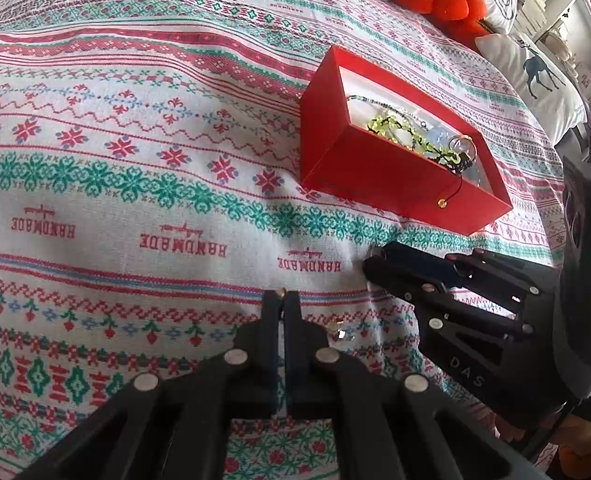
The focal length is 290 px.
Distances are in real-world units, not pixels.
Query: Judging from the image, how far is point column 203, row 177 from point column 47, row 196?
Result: 8.1 cm.
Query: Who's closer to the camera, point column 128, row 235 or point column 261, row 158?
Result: Point column 128, row 235.
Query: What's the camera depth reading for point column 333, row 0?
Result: 28.9 cm.
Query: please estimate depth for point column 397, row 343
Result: 15.7 cm.
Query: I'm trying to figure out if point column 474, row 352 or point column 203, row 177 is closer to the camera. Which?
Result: Point column 474, row 352.
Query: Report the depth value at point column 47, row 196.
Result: 9.2 cm.
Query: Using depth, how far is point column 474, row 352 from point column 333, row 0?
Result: 42.0 cm.
